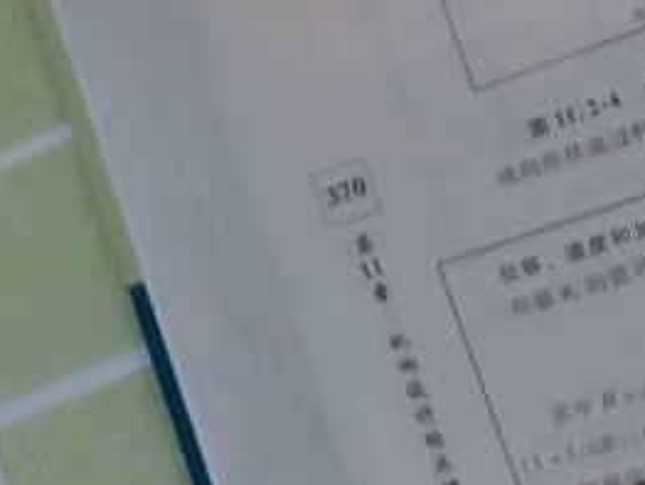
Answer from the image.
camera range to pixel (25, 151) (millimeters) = 253
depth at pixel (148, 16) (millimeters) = 249
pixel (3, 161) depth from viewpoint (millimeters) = 254
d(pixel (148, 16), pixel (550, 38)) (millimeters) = 66
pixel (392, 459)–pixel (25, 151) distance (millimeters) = 81
